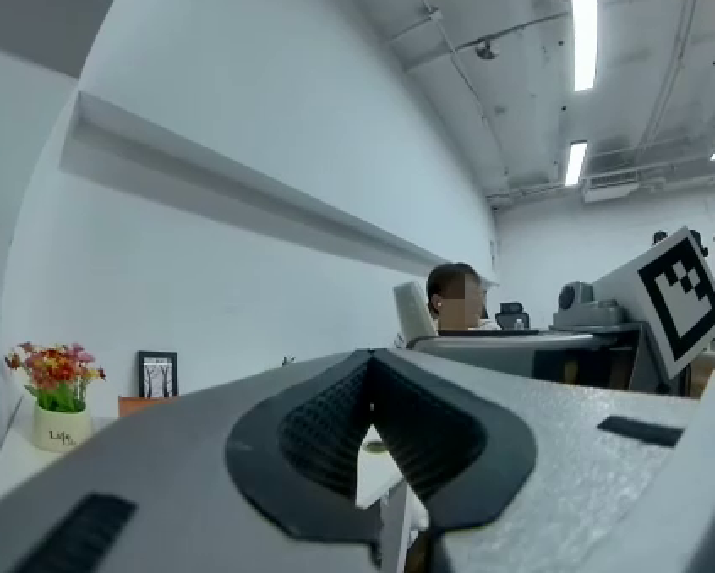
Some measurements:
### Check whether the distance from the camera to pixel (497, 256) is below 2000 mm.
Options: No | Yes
No

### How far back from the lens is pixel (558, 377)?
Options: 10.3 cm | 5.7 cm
10.3 cm

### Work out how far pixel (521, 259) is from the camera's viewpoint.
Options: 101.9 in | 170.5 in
170.5 in

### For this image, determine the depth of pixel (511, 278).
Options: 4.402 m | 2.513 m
4.402 m

